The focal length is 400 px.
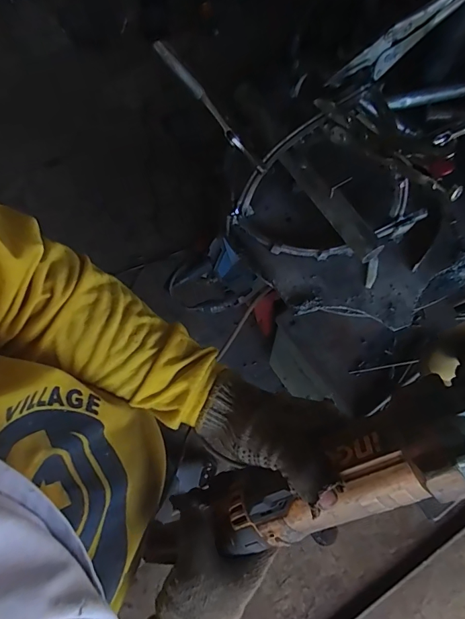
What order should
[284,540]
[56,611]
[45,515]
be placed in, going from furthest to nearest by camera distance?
[284,540], [45,515], [56,611]

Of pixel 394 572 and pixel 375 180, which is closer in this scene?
pixel 375 180

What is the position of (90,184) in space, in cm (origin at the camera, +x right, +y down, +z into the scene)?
(-56.9, -49.6, 168.5)

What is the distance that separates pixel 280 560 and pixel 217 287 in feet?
2.89

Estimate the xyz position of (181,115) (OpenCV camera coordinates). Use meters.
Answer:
(-0.190, -0.724, 1.599)

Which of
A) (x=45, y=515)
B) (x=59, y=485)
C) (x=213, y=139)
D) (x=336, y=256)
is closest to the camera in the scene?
(x=45, y=515)

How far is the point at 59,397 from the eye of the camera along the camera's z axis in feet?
0.90

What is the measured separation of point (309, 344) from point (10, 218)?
64.4cm

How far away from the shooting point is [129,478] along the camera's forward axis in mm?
316

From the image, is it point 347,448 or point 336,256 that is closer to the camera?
point 347,448

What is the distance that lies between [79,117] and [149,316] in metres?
1.62

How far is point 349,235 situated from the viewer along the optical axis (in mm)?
502

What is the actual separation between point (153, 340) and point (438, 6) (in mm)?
471

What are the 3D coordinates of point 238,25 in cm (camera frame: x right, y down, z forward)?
(2.4, -106.6, 162.7)

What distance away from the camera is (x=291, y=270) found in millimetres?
525

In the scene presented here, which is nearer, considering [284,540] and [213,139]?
[284,540]

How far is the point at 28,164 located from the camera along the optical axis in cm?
163.3

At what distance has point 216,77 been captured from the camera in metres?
1.69

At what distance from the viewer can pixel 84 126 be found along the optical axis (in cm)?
166.8

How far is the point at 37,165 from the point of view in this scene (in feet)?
5.36

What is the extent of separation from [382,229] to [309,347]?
36.5 cm

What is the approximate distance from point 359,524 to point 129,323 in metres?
1.19

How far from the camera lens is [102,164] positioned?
1.67m
